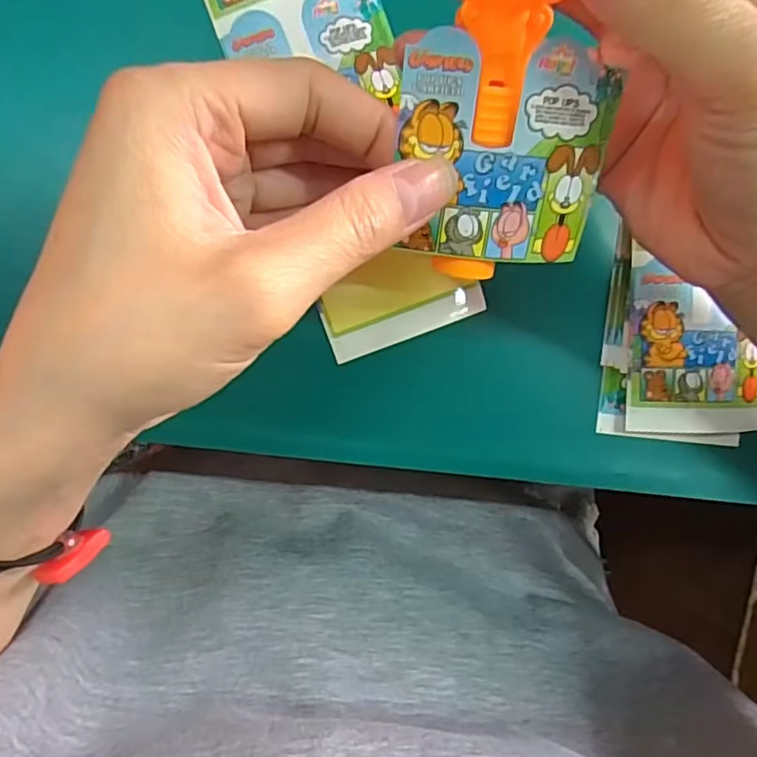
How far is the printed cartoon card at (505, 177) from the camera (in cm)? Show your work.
Edge pixels: (568, 21), (566, 263)
Physical size: about 6.7 cm
Size in pixels = sqrt((568 - 566)^2 + (263 - 21)^2) = 242 px
Focal length: about 590 px
Depth = focal length * physical size / size in pixels = 590 * 6.7 / 242 = 16.3 cm
